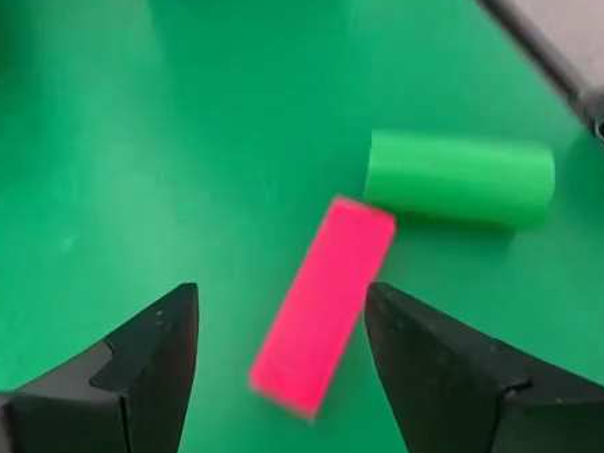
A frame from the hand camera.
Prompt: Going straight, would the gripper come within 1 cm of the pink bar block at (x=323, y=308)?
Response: No

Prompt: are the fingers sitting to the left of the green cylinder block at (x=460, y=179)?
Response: Yes

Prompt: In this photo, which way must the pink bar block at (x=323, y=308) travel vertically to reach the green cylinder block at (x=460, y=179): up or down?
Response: Up

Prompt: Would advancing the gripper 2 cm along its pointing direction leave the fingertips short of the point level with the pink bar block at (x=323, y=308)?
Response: Yes

